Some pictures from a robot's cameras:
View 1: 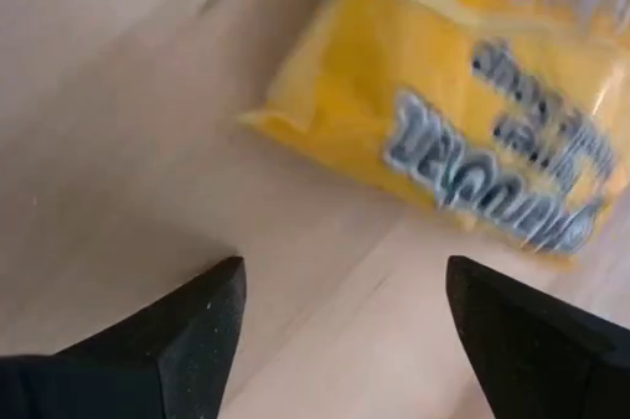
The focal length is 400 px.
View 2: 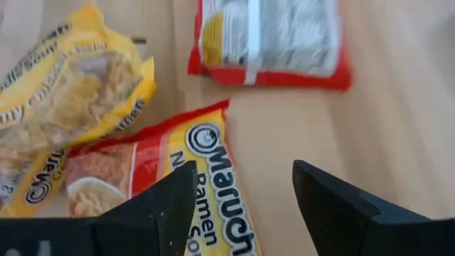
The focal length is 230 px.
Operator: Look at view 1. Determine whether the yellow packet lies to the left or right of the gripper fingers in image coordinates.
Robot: right
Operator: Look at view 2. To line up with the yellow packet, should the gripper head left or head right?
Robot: left
